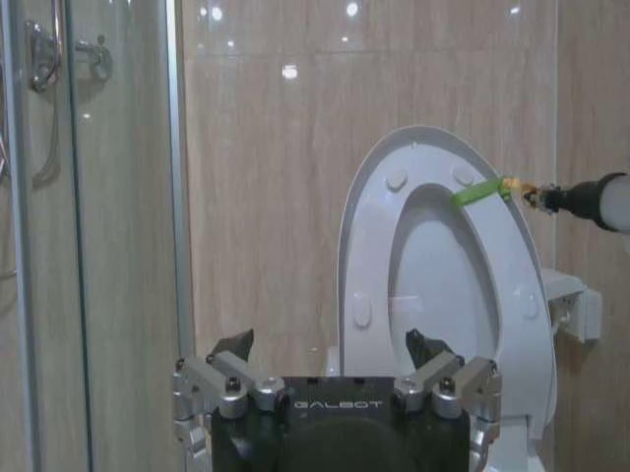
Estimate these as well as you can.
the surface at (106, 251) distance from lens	64.3 cm
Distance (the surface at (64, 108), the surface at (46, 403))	36.2 cm
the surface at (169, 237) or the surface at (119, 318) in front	the surface at (119, 318)
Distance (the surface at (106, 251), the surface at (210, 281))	33.2 cm
